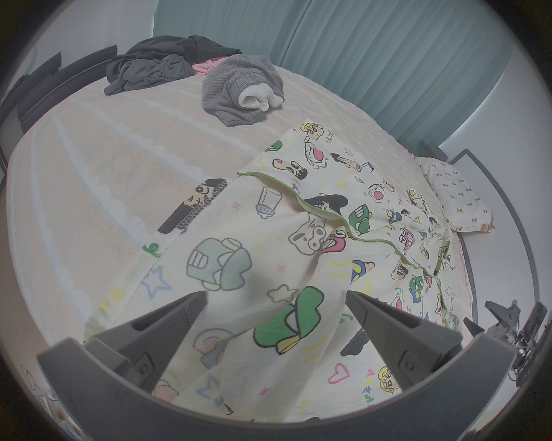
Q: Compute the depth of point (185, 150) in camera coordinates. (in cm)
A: 15.0 centimeters
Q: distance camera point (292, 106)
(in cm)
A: 32.4 centimeters
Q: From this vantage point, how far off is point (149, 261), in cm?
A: 8.7 centimeters
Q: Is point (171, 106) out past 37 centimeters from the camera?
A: no
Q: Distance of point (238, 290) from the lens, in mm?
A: 98 millimeters
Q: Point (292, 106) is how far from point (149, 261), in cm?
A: 42.3 centimeters
